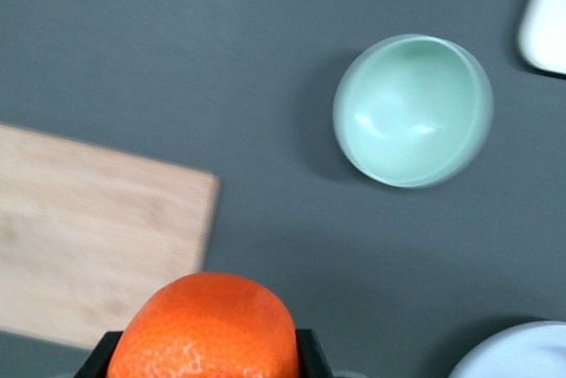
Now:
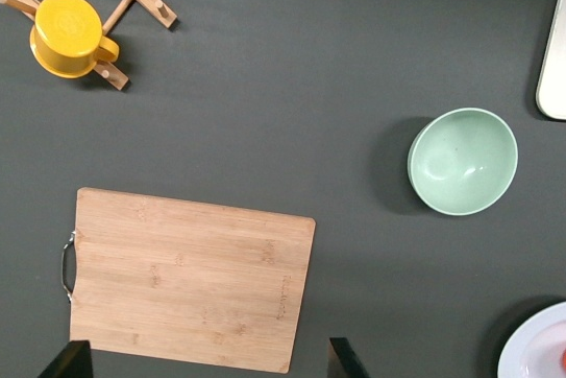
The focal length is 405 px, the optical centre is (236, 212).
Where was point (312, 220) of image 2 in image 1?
[212, 177]
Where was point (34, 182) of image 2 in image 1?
out of view
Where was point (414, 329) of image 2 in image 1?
[337, 327]
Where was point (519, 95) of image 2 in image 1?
[498, 35]
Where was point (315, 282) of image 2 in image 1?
[215, 257]
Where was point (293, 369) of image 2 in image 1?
hidden
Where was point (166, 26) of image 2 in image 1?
out of view
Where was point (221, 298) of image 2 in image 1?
[93, 266]
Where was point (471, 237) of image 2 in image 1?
[418, 218]
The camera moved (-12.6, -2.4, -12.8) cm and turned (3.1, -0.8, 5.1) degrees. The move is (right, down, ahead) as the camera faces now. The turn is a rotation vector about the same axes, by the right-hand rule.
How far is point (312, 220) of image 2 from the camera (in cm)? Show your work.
In image 1: (212, 177)
Lens distortion: small
With the camera's turn undone = (212, 177) rotated by (-3.1, 0.8, -5.1) degrees = (216, 201)
Shift in x = 216 - 312 = -96 px
Pixels from centre = 216 - 236 = -20 px
Depth = (focal length * move right - pixels from centre * move ahead) / shift = (405 * (-12.6) - (-20) * (-12.8)) / (-96) = (-5103 - 256) / (-96) = -5359 / (-96) = 55.8 cm
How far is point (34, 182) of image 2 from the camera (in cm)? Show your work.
In image 1: out of view, so can't triangulate
Depth by eye ≈ 56.0 cm
